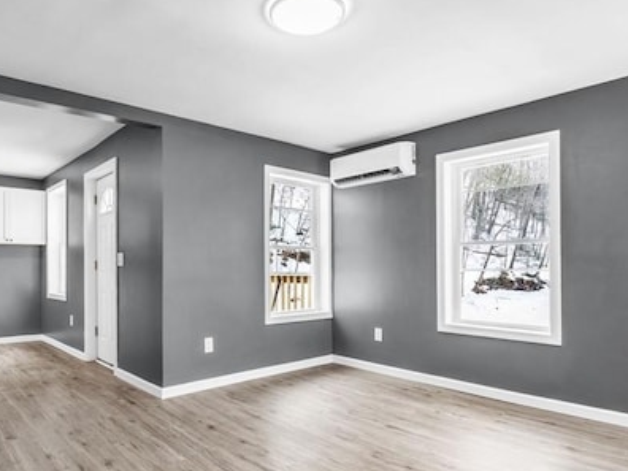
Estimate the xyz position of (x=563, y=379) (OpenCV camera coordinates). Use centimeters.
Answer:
(182, 107, 344)

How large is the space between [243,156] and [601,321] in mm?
3203

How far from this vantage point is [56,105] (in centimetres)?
317

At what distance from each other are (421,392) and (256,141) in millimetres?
2781

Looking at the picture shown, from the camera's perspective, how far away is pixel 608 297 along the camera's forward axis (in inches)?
129

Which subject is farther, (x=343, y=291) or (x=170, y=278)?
(x=343, y=291)

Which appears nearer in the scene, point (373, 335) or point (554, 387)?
point (554, 387)

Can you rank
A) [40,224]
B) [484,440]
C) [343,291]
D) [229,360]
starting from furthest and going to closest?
[40,224]
[343,291]
[229,360]
[484,440]

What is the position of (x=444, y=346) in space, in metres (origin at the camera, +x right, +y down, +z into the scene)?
(1.15, 1.00, 4.11)

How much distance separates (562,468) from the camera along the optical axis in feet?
8.12

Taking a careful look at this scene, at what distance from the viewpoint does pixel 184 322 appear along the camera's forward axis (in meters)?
3.83

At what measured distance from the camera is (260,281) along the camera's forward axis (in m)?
4.47

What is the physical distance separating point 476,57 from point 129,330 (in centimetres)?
360

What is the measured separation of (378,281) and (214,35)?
2.90 meters

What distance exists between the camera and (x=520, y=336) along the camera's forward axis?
366 cm

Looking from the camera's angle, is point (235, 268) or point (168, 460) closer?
point (168, 460)

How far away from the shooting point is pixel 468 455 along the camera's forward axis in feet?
8.60

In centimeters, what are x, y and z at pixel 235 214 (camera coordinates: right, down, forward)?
(-76, -19, 430)

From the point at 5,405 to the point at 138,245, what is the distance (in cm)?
166

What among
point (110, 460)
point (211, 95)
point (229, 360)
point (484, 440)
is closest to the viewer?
point (110, 460)

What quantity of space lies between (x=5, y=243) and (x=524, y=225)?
249 inches

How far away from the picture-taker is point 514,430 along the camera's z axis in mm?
3046

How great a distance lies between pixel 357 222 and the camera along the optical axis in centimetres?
492
